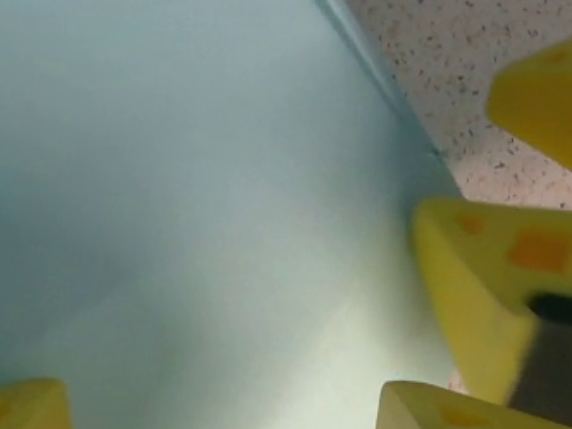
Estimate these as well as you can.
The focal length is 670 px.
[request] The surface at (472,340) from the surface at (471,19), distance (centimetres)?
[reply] Approximately 14.2cm
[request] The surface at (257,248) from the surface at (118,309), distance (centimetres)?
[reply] Approximately 2.9cm
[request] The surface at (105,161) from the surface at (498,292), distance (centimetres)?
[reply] Approximately 6.7cm
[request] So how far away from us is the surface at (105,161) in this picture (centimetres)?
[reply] Approximately 10.6cm
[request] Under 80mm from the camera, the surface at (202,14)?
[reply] No
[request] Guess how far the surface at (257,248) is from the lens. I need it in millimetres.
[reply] Approximately 124mm
